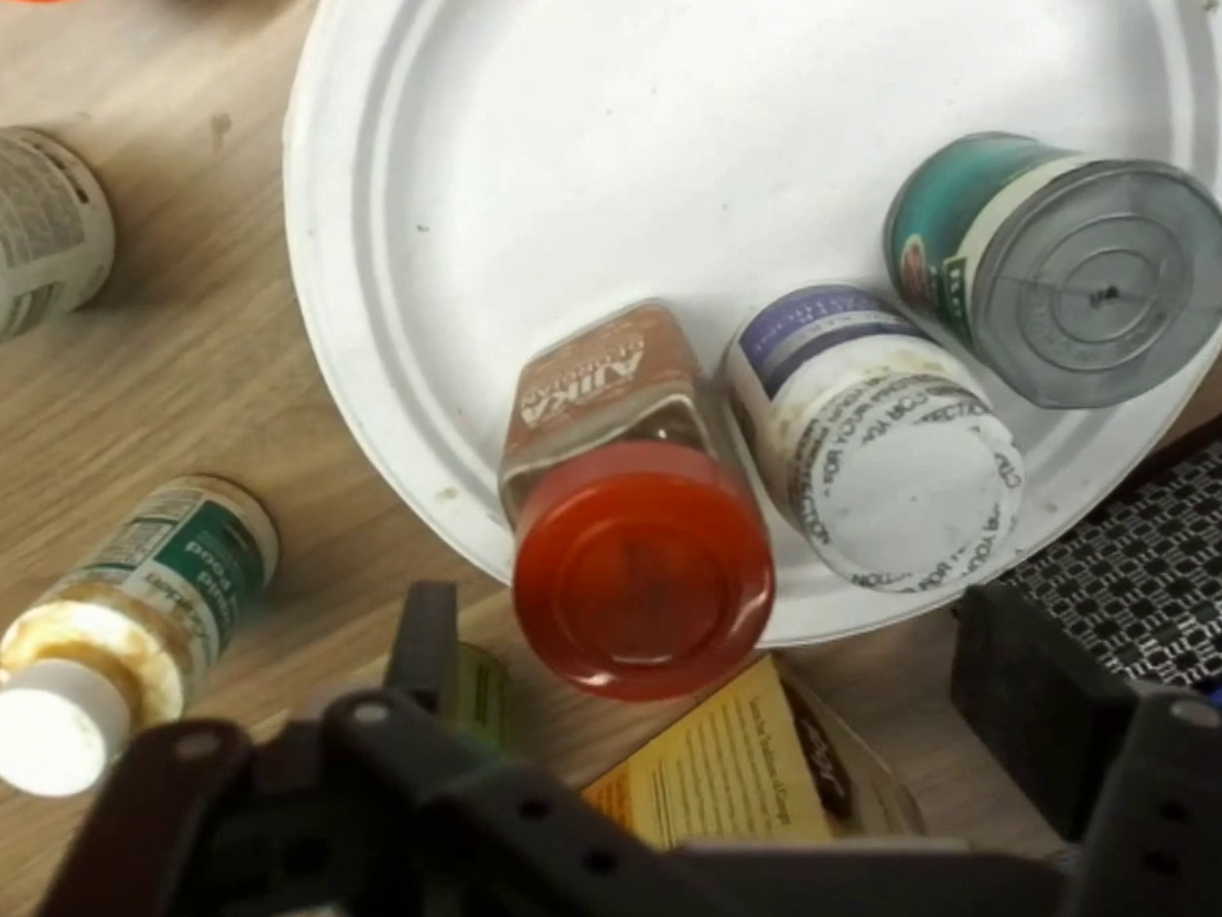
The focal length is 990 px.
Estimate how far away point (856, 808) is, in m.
0.245
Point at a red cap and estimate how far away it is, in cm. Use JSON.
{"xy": [643, 556], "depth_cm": 14.8}
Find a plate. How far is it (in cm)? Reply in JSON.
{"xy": [571, 155], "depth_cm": 23.4}
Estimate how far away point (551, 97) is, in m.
0.229
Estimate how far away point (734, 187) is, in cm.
23.6
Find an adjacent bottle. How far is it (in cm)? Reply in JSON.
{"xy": [117, 644], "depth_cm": 20.9}
